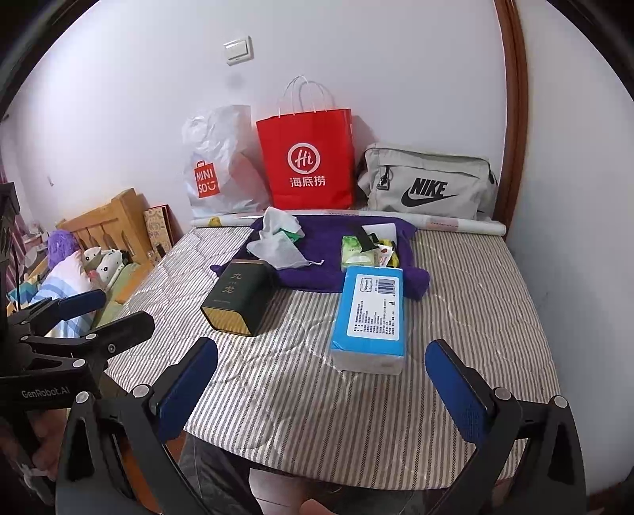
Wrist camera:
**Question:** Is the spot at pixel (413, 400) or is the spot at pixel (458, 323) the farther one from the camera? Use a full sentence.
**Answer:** Of the spot at pixel (413, 400) and the spot at pixel (458, 323), the more remote from the camera is the spot at pixel (458, 323).

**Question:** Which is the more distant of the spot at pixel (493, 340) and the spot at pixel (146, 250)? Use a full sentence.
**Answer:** Between the spot at pixel (493, 340) and the spot at pixel (146, 250), the object deeper in the scene is the spot at pixel (146, 250).

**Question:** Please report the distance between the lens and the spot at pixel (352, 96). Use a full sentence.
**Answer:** Relative to the camera, the spot at pixel (352, 96) sits at a depth of 541 mm.

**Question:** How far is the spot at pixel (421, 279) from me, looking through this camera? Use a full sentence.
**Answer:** From where the picture was taken, the spot at pixel (421, 279) is about 368 mm away.

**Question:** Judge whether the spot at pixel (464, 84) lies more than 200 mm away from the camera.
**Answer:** Yes

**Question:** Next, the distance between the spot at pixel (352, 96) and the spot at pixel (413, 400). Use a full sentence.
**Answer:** The vector from the spot at pixel (352, 96) to the spot at pixel (413, 400) has a length of 697 mm.

